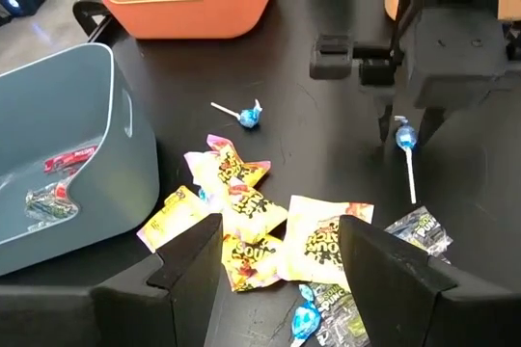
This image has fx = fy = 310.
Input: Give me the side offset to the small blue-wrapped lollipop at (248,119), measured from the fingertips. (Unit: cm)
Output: 1.6 cm to the left
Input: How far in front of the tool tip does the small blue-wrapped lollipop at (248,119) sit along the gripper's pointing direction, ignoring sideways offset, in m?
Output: about 0.268 m
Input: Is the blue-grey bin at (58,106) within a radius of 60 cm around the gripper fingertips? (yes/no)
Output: yes
